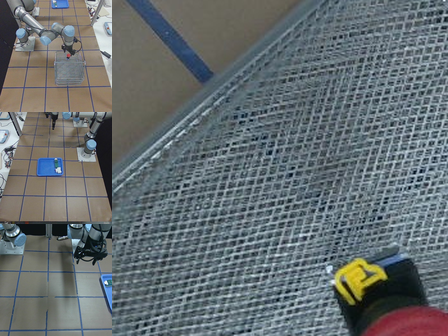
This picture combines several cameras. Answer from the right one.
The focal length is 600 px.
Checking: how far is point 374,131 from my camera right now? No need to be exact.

36 cm

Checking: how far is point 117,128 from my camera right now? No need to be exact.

37 cm

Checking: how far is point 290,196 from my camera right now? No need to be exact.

37 cm

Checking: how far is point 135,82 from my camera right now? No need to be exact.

37 cm

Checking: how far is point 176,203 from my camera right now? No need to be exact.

37 cm

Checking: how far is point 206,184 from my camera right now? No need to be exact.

37 cm

